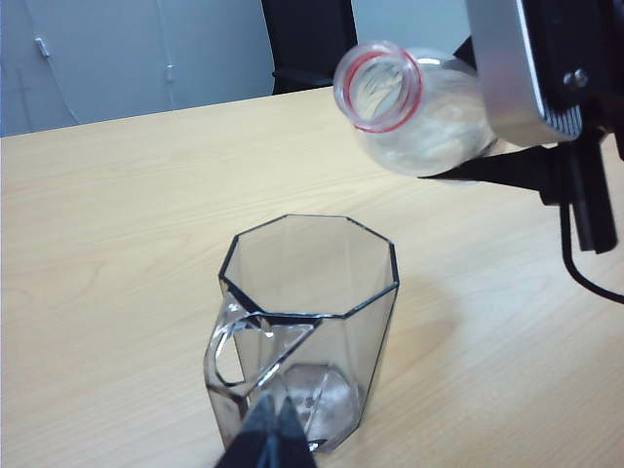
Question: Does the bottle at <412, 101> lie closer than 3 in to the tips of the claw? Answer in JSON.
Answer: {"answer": false}

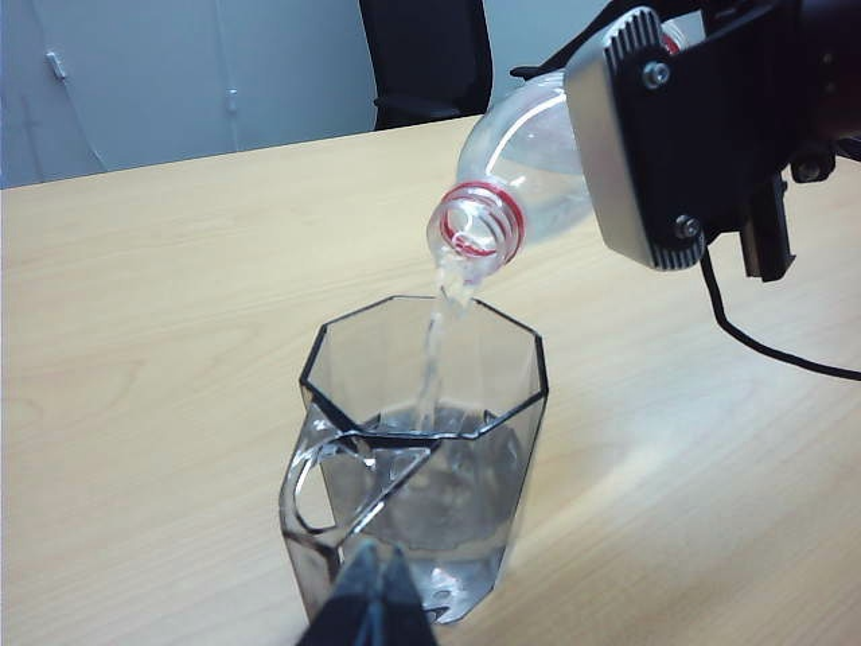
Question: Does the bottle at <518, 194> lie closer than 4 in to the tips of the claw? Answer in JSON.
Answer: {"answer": false}

